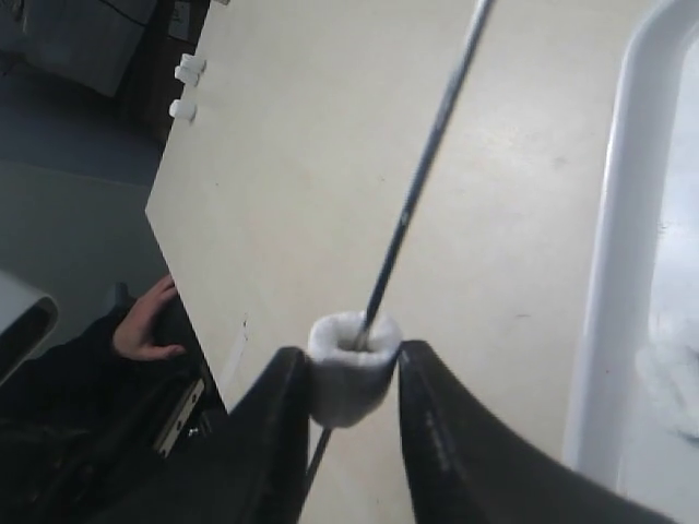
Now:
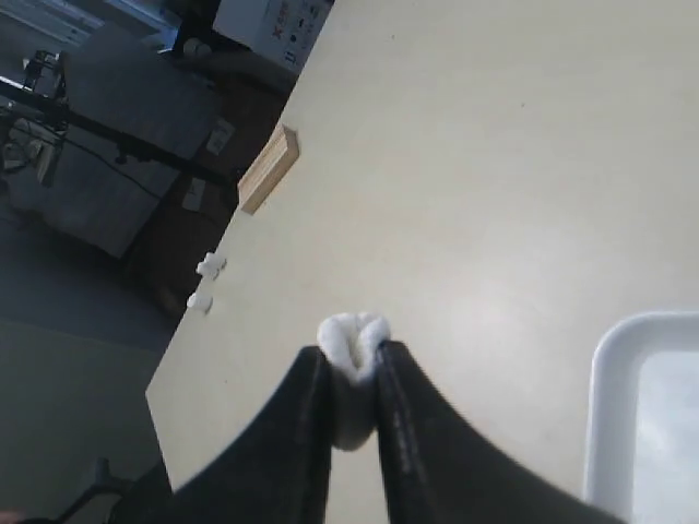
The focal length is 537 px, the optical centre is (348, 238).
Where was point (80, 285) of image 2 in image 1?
[77, 127]
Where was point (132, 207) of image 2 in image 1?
[116, 39]
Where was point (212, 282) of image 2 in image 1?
[194, 88]
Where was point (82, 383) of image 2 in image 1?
[94, 222]
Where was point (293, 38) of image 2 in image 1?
out of view
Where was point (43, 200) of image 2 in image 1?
[21, 37]
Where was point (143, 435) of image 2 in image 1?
[162, 268]
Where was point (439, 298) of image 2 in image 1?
[432, 39]
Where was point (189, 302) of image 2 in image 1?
[171, 111]
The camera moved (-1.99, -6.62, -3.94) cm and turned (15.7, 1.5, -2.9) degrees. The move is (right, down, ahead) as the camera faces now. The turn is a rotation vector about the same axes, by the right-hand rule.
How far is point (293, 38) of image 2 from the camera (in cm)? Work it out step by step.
Match in image 1: out of view, so can't triangulate
Estimated depth ~ 143.6 cm
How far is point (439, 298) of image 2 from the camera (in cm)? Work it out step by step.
Match in image 1: (432, 39)
Lens distortion: small
With the camera's turn undone = (432, 39) rotated by (-15.7, -1.5, 2.9) degrees = (419, 199)
Shift in y = 199 - 298 = -99 px
Pixels from centre = 199 - 238 = -39 px
Depth = (focal length * move down - pixels from centre * move ahead) / shift = (537 * (-6.62) - (-39) * (-3.94)) / (-99) = (-3554.94 - 153.66) / (-99) = -3708.6 / (-99) = 37.5 cm
